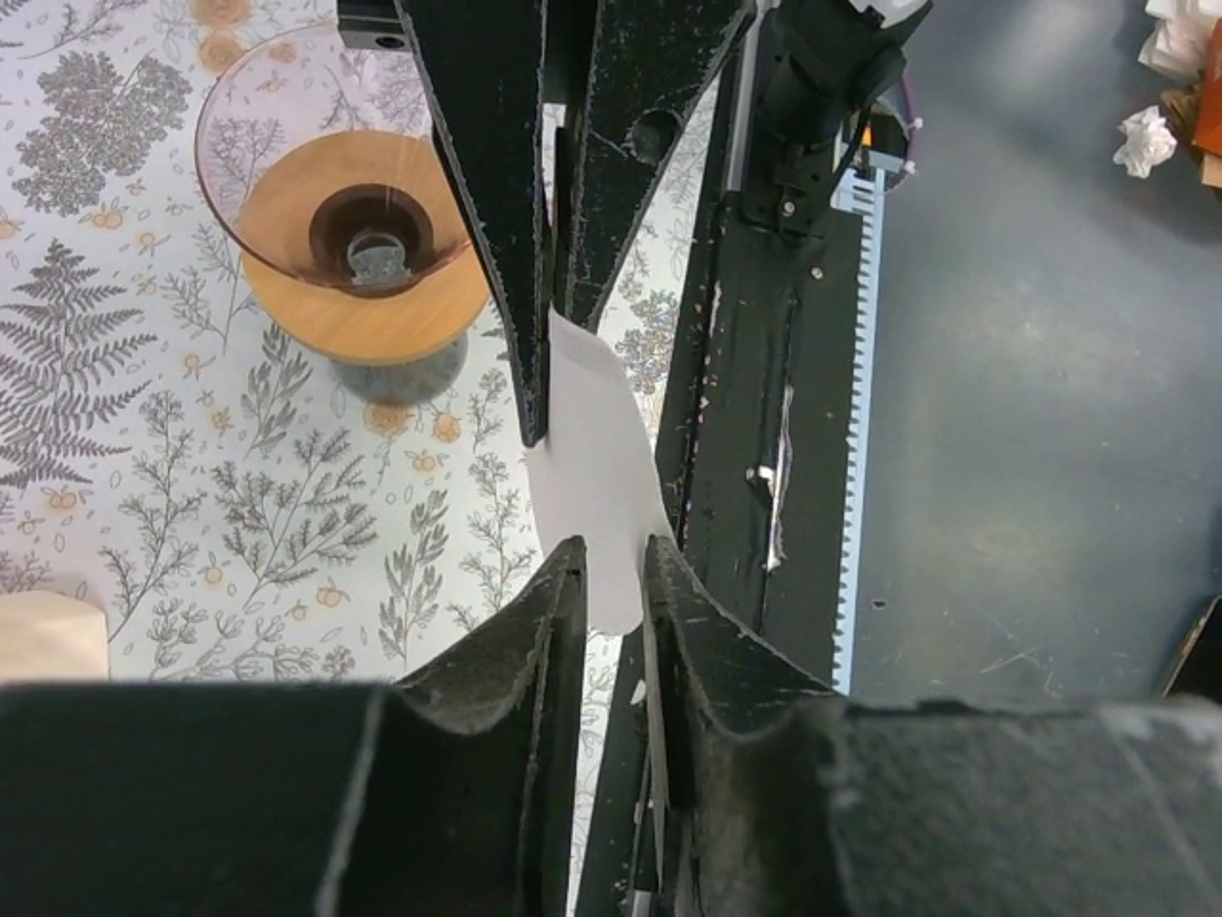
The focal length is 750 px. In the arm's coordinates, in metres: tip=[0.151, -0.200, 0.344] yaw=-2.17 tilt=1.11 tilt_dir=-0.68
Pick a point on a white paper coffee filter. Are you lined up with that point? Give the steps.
White paper coffee filter: at (596, 478)
Where the gripper would land if it went straight down: (535, 619)
Offset right in the picture ≈ -0.002 m
Offset up in the picture ≈ 0.019 m
Picture right, in the arm's axes = (cos(yaw), sin(yaw)) = (cos(-2.17), sin(-2.17)) = (-0.564, -0.826)
Picture up, in the arm's axes = (-sin(yaw), cos(yaw)) = (0.826, -0.564)
Move = offset right * picture right + offset up * picture up = -0.002 * (-0.564, -0.826) + 0.019 * (0.826, -0.564) = (0.017, -0.009) m
Goal = tip + move = (0.151, -0.200) + (0.017, -0.009) = (0.168, -0.209) m
Length of the move = sqrt(0.017^2 + (-0.009)^2) = 0.019 m
Lined up (within 0.02 m)? 0.019 < 0.02, so yes
